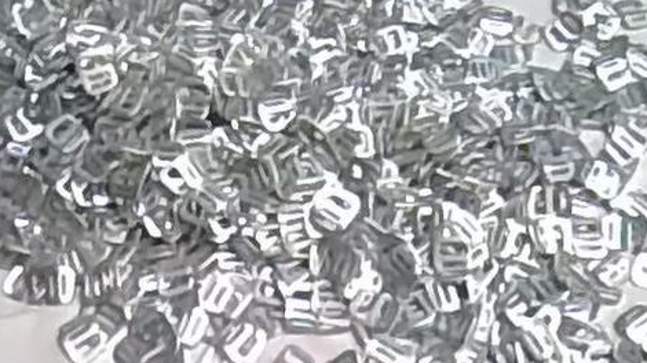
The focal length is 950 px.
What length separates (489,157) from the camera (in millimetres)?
712

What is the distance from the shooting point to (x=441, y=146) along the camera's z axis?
70.4 cm

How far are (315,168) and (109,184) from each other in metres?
0.153

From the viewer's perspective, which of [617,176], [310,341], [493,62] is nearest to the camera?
[310,341]

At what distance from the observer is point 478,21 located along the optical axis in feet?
2.719

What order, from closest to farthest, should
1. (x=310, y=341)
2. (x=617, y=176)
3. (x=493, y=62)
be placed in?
1. (x=310, y=341)
2. (x=617, y=176)
3. (x=493, y=62)

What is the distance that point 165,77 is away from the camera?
72.3cm

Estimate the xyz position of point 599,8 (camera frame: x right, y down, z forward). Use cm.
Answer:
(24.5, -15.3, 84.0)

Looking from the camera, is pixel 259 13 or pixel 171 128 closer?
pixel 171 128

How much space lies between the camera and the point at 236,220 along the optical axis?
0.676 meters

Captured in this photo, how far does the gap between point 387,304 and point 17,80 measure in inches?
14.65

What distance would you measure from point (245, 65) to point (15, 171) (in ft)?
0.658

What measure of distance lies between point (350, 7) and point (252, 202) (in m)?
0.230

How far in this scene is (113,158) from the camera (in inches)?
27.32

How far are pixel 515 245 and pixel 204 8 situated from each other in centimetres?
32.9

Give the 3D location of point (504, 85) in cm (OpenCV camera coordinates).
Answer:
(14.9, -7.9, 78.0)

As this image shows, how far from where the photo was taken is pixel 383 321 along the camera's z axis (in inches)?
25.58

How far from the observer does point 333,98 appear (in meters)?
0.730

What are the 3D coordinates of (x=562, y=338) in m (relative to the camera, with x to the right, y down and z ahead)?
(0.158, 0.104, 0.634)

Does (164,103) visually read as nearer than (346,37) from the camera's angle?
Yes

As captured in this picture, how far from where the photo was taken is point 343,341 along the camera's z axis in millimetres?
646

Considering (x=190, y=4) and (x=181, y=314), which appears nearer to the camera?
(x=181, y=314)

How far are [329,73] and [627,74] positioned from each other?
25.0 cm
